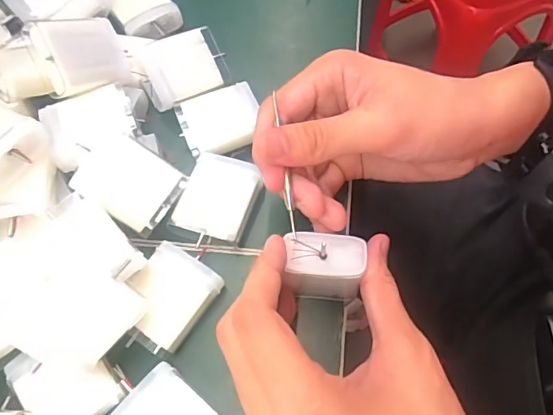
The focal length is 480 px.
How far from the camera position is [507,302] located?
41.4 cm

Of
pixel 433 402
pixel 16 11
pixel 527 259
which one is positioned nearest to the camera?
pixel 433 402

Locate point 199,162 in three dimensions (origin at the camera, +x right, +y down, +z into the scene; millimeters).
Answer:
(-46, -27, 289)

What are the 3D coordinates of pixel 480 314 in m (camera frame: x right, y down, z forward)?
(0.182, 0.095, 0.421)

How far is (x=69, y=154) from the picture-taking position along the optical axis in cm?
27.0

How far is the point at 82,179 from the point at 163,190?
0.141 feet

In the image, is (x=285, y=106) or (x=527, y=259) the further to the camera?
(x=527, y=259)

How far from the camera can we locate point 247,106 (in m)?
0.308

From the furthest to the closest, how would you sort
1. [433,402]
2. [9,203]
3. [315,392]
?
[9,203]
[433,402]
[315,392]

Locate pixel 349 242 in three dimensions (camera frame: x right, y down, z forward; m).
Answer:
(0.035, 0.017, 0.230)

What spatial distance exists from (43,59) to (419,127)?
0.690ft

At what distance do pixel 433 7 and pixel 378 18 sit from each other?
155mm

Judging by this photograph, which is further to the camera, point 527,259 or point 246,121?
point 527,259

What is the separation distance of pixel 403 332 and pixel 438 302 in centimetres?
24.1

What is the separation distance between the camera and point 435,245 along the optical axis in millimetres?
449

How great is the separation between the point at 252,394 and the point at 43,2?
316 mm

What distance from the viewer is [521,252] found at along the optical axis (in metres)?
0.421

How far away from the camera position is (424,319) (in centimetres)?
43.5

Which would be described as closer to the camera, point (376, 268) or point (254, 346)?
point (254, 346)

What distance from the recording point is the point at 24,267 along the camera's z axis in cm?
24.0

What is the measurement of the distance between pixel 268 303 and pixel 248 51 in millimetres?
216

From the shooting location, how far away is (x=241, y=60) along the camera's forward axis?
341 mm

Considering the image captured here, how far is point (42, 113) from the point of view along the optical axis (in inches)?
11.40
